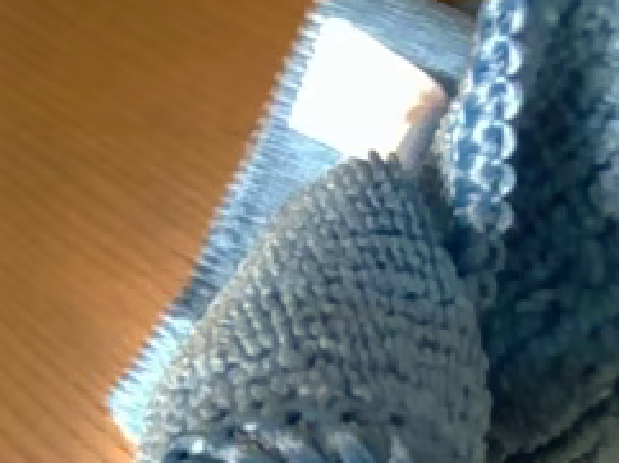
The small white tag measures 0.021 m across.
